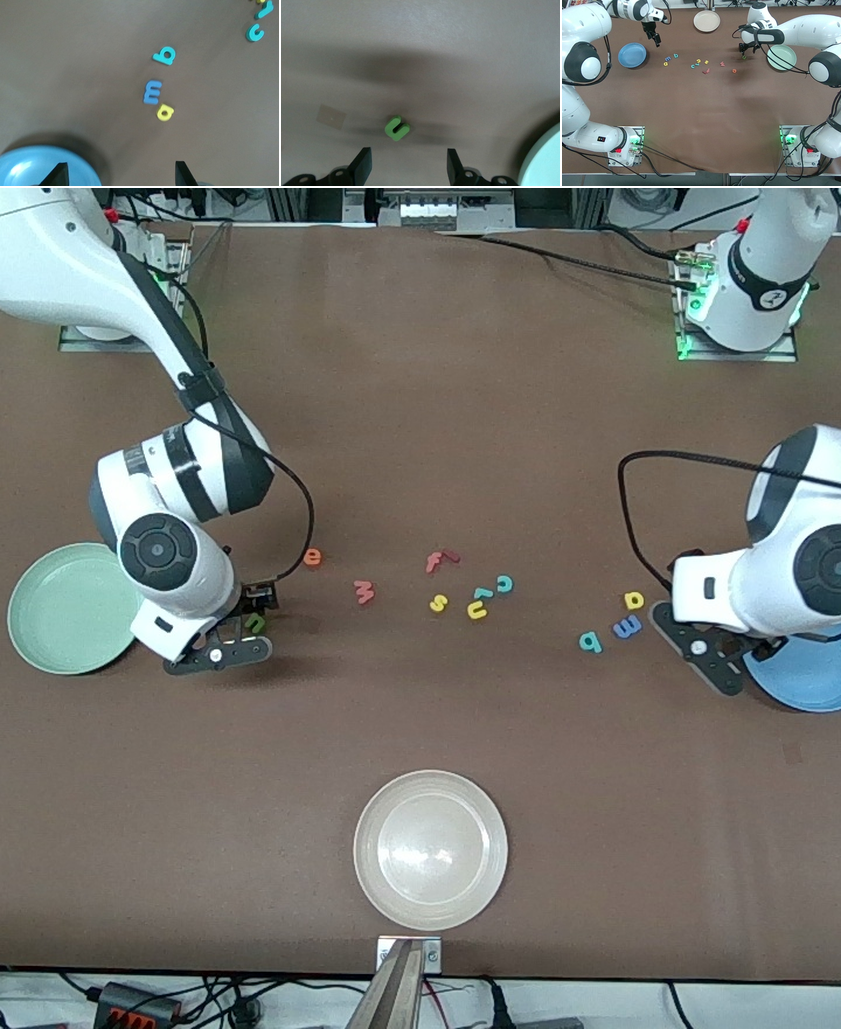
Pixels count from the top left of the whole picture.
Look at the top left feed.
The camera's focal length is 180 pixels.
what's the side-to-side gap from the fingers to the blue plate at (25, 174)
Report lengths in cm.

left by 17.1 centimeters

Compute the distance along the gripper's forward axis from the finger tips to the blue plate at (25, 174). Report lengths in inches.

approx. 5.1 inches

